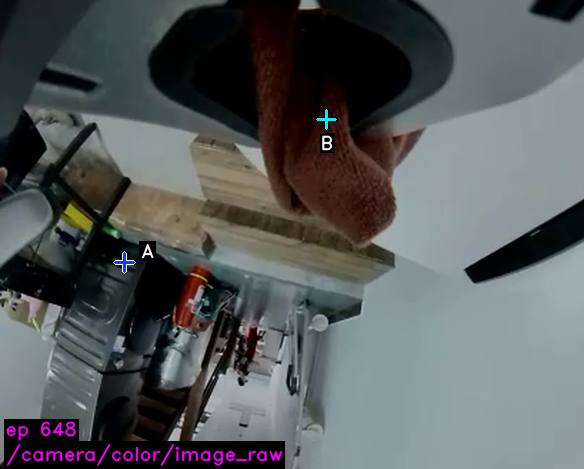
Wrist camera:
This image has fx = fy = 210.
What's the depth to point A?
~1.269 m

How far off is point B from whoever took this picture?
~0.080 m

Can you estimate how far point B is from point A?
~1.669 m

